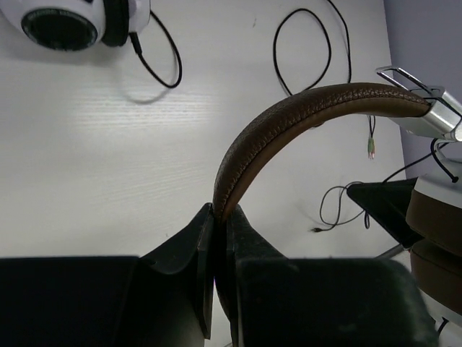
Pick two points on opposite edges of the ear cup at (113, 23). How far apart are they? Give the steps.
Real size ≈ 2.3 cm
Edge pixels: (106, 23), (128, 23)
Size in pixels = 128 - 106 = 22 px
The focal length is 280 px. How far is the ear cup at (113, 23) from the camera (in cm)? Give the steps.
Depth = focal length * real size / size in pixels = 280 * 2.3 / 22 = 29.3 cm
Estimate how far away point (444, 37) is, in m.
0.649
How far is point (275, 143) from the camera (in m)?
0.114
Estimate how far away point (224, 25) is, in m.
0.455
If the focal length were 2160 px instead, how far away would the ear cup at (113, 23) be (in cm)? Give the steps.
Depth = focal length * real size / size in pixels = 2160 * 2.3 / 22 = 225.8 cm
